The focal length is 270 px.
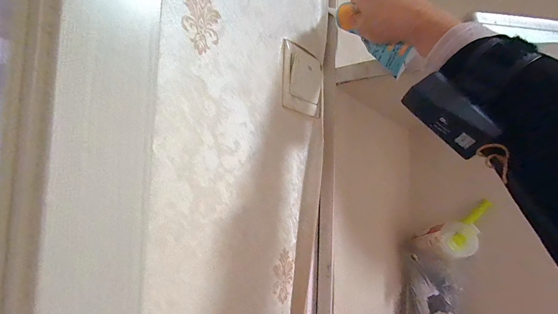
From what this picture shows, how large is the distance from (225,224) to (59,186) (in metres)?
0.145

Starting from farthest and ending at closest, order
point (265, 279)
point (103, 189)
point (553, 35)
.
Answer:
point (553, 35) → point (265, 279) → point (103, 189)

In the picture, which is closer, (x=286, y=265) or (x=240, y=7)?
(x=240, y=7)

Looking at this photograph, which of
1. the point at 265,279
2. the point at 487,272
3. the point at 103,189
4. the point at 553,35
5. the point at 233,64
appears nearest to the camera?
the point at 103,189

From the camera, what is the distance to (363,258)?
474 millimetres

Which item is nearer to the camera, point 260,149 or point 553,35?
point 260,149

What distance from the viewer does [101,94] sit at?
0.564 feet

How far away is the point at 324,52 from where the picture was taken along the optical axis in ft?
1.322

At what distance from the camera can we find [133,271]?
0.187 metres

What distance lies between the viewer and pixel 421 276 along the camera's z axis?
1.900 ft

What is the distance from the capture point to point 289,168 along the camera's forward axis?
1.163 feet

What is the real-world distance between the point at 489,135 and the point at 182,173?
0.240 m

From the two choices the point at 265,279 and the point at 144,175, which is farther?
the point at 265,279

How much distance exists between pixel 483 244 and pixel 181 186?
0.591 metres

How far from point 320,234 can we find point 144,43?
324 mm

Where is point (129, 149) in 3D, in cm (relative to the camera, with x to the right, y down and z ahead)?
(-10.2, -0.5, 18.5)

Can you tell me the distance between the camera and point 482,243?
1.753ft

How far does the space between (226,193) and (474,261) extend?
1.861 ft

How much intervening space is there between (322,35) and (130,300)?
0.389 metres

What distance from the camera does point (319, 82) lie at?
390 mm

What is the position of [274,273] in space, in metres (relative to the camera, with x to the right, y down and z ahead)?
(-0.006, 0.139, 0.323)

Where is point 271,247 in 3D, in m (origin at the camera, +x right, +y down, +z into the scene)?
(-0.008, 0.107, 0.321)

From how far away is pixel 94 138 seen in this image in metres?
0.170
